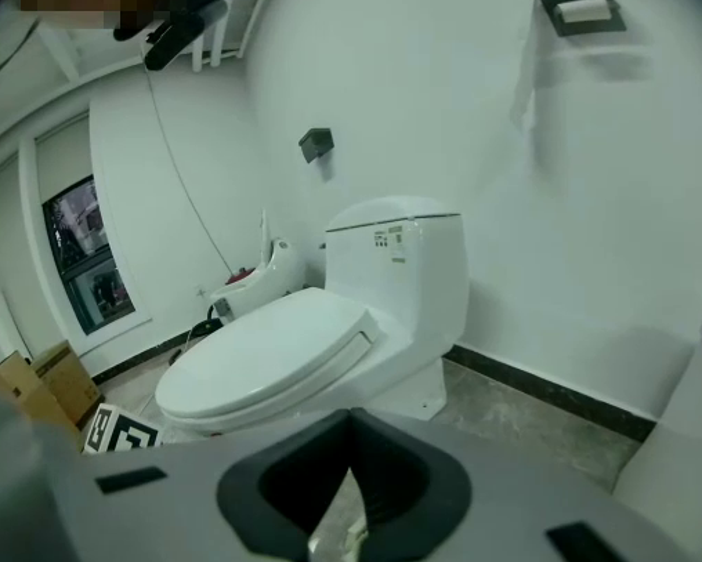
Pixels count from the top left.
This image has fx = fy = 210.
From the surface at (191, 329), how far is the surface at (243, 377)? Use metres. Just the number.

1.855

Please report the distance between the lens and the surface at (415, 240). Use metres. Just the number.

0.374

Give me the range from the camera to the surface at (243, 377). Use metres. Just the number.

0.279

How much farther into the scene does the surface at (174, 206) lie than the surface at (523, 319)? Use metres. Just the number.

0.940

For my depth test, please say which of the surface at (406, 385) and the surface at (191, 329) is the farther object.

surface at (191, 329)

